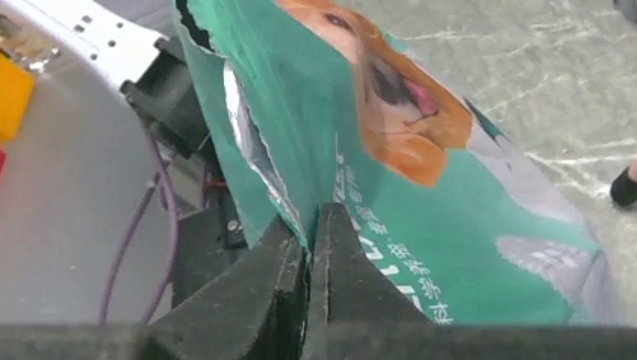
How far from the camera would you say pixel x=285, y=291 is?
9.3cm
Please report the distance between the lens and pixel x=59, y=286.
69.5cm
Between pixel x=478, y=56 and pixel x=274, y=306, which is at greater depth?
Pixel x=478, y=56
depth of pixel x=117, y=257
67.2cm
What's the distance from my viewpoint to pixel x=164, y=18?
85.1cm
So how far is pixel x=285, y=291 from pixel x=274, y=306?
0.6cm
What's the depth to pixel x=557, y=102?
52.5cm
